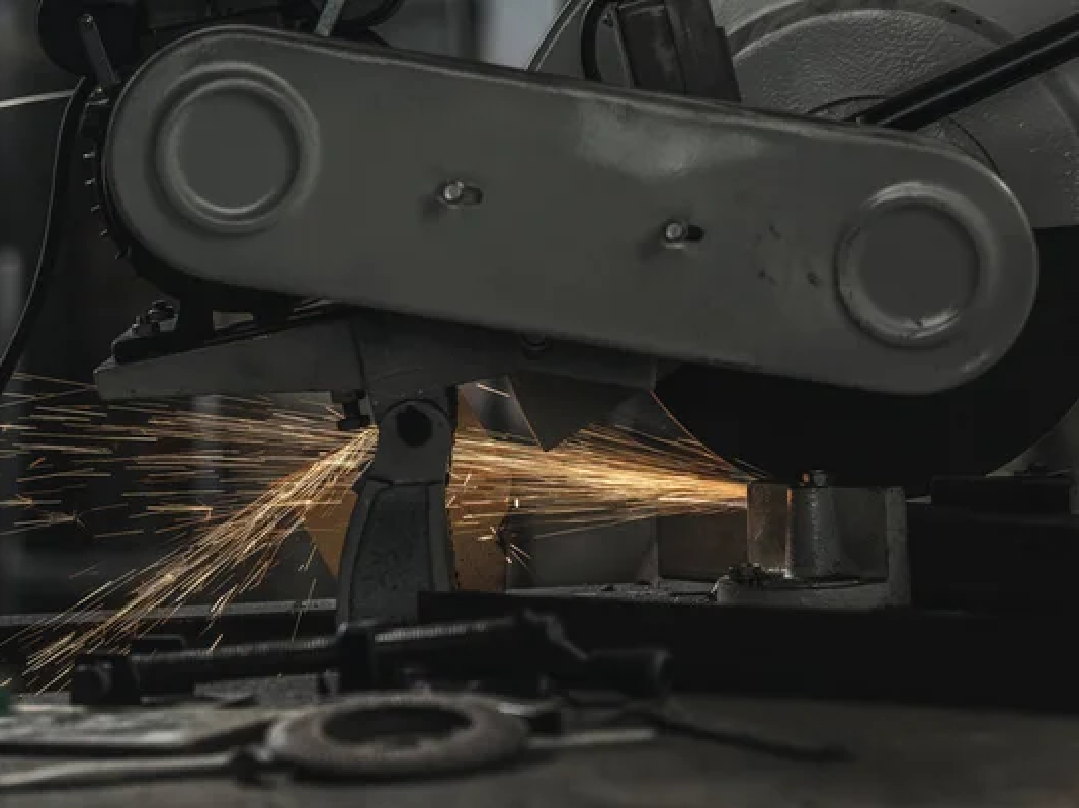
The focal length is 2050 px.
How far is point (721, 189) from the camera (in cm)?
107.1
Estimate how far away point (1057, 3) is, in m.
1.19
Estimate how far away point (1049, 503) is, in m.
1.13
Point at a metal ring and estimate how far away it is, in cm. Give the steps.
Pixel: (397, 738)
Edges: (268, 742), (527, 732)
Size in the image = sqrt((527 - 268)^2 + (742 - 732)^2) = 259 px
Real size: about 12.0 cm
Distance from the camera = focal length * real size / size in the image = 2050 * 12.0 / 259 = 95.0 cm
